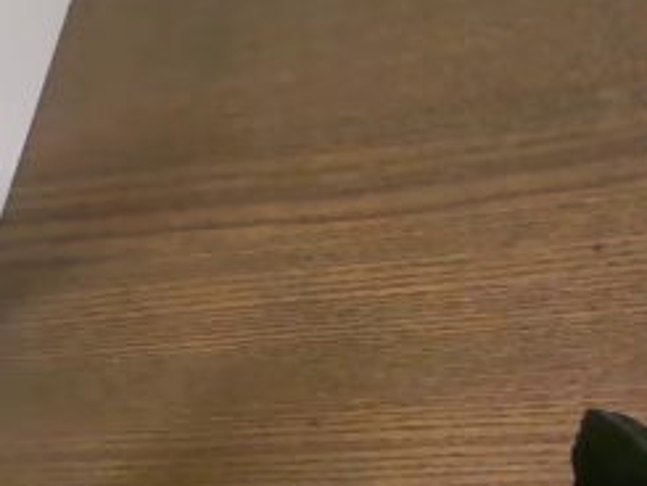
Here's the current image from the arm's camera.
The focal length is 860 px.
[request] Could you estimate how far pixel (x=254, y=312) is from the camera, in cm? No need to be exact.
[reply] 26 cm
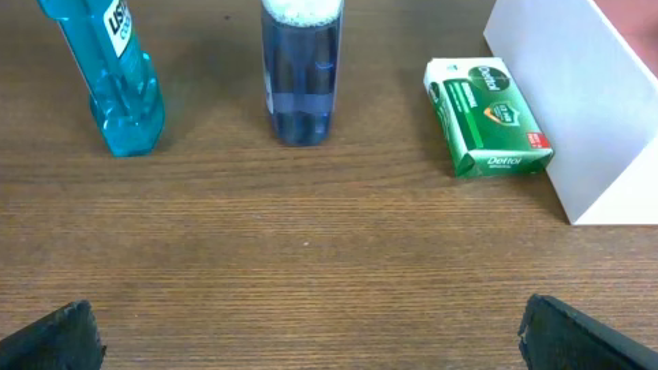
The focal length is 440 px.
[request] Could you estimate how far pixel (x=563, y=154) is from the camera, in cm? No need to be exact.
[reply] 26 cm
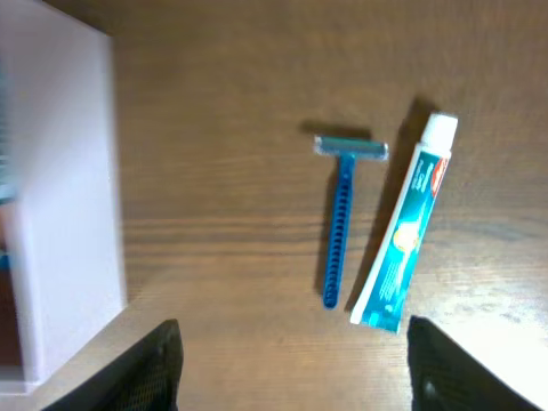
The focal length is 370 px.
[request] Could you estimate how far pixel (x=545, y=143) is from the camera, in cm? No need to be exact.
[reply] 23 cm
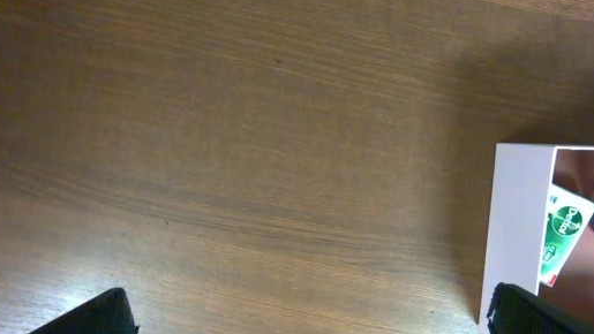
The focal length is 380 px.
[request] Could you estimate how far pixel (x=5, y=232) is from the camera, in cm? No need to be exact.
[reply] 41 cm
